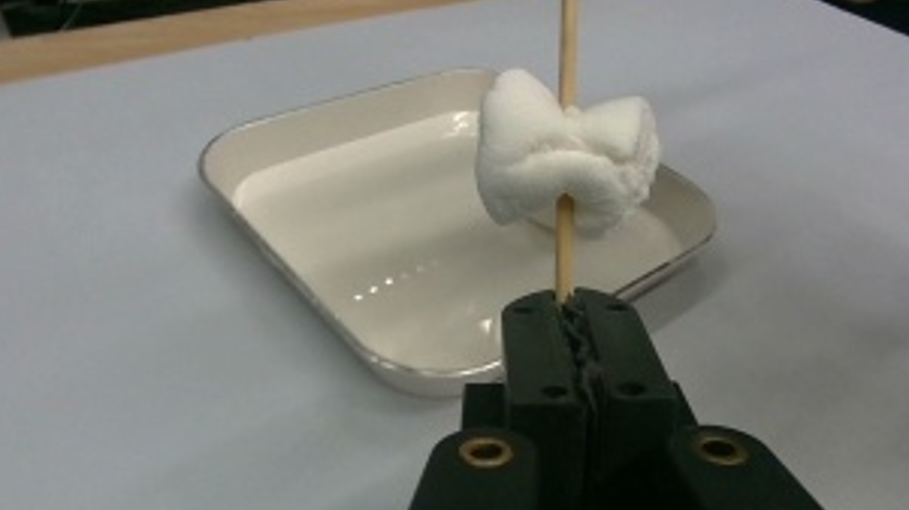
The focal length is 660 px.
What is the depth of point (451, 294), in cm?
22.3
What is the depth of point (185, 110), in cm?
29.0
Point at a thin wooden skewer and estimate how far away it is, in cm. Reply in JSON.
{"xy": [566, 209], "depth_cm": 13.6}
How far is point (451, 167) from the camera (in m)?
0.277
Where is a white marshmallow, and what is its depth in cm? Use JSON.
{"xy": [584, 152], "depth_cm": 13.0}
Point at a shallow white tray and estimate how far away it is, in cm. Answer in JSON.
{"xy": [342, 176], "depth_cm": 26.4}
